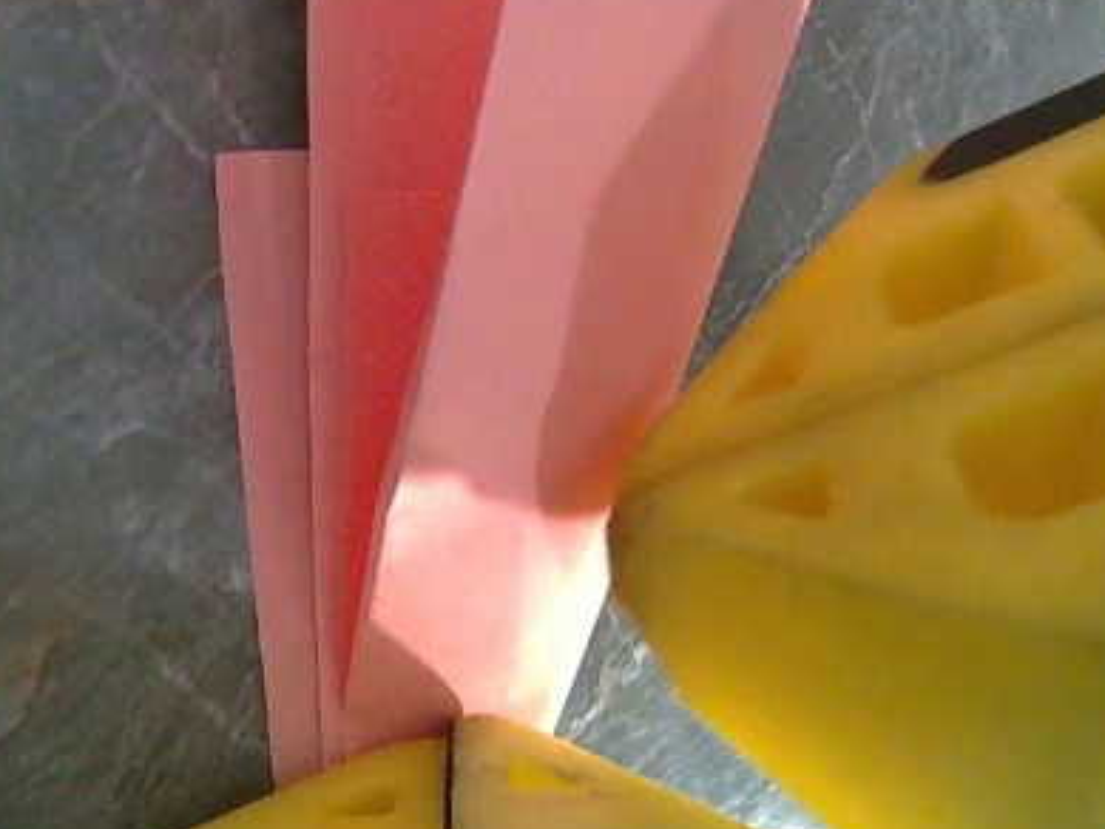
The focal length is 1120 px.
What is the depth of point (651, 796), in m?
0.076
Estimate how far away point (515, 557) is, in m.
0.090
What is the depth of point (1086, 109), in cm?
8.2
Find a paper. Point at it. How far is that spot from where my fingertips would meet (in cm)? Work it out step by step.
Where the fingertips would meet: pixel (463, 785), depth: about 9.4 cm
Paper: pixel (257, 183), depth: about 8.0 cm
Ahead = object depth - fingertip depth = 8.0 - 9.4 = -1.4 cm
Right of the fingertips: about -1.5 cm
Down from the fingertips: about -4.8 cm
Distance = sqrt(ahead^2 + right^2 + down^2) = sqrt((-1.4)^2 + (-1.5)^2 + (-4.8)^2) = 5.2 cm
